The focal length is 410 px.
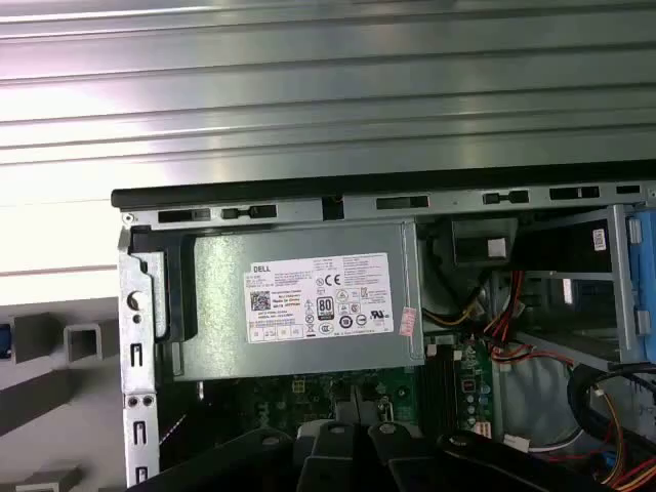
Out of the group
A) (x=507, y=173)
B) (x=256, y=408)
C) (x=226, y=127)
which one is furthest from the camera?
(x=226, y=127)

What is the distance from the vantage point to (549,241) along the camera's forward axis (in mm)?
284

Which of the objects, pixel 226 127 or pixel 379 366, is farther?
pixel 226 127

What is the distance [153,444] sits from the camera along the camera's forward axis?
7.72 inches

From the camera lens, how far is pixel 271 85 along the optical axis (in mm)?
379

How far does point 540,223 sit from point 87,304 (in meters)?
0.386

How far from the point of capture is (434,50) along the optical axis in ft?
1.255

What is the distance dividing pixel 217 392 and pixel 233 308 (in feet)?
0.537

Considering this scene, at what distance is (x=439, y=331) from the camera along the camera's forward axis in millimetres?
364

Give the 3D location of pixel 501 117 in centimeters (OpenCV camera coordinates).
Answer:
(16.4, -12.6, 38.1)

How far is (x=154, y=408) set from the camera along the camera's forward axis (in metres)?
0.197

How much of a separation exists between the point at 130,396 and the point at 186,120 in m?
0.266

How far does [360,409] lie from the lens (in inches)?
5.52

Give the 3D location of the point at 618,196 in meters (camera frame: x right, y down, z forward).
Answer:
(0.154, -0.029, 0.213)

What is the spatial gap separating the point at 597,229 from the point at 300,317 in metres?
0.179

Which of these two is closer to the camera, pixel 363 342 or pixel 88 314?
pixel 363 342

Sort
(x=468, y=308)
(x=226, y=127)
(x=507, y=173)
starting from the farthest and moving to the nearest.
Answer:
(x=226, y=127) > (x=468, y=308) > (x=507, y=173)

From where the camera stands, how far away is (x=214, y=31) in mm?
381

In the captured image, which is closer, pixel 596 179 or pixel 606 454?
pixel 596 179

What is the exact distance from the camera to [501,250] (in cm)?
22.1

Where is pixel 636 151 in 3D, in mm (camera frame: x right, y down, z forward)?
(293, -95, 381)

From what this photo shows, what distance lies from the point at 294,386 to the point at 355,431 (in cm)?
23.7

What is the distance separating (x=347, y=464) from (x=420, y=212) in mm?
142
